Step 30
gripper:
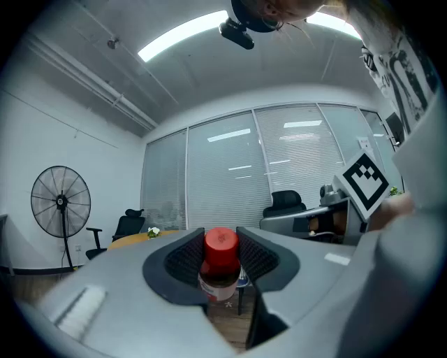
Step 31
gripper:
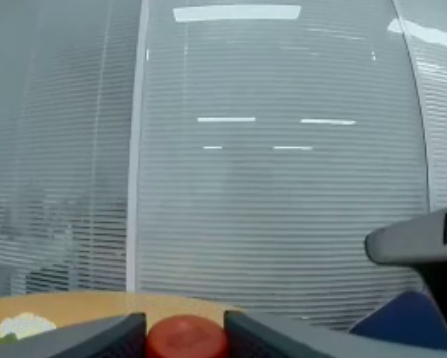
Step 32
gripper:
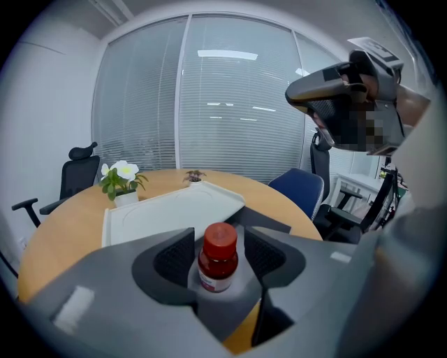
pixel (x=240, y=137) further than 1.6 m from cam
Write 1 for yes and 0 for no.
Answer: 0
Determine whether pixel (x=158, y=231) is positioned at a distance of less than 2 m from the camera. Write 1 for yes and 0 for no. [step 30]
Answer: 1
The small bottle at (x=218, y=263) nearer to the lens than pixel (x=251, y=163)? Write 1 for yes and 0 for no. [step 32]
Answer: 1
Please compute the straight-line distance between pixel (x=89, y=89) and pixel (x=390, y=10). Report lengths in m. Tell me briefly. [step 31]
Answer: Approximately 1.34 m.
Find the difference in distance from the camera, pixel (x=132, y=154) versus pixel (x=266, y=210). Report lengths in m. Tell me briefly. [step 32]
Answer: Estimated 0.46 m.
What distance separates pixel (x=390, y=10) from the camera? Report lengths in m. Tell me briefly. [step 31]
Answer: I'd say 0.97 m.
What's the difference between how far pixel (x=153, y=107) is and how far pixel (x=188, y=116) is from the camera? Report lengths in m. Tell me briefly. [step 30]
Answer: 0.32 m more distance.
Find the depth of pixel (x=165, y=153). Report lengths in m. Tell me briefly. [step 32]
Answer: Roughly 0.79 m.
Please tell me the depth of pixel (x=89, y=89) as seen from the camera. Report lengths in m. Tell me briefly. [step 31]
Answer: Somewhere near 0.90 m.
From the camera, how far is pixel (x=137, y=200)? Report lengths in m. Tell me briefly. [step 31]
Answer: Pixel (x=137, y=200) sits about 0.84 m away.
